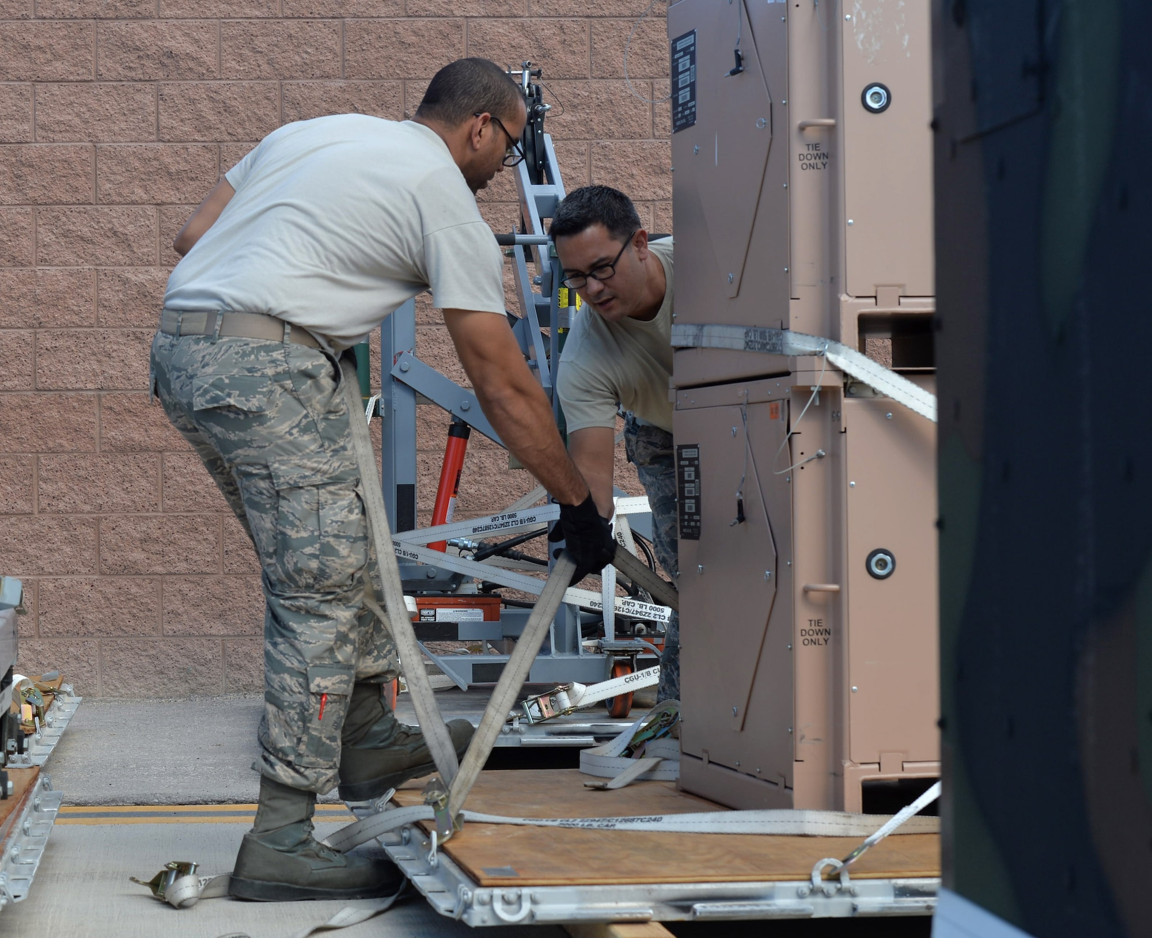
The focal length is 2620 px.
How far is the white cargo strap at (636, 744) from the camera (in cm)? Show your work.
Endpoints: (580, 752), (679, 752)
Real span ≈ 28.6 cm
Span in pixels = 679 - 580 = 99 px
Distance = focal length * real span / span in pixels = 2620 * 28.6 / 99 = 756.9 cm
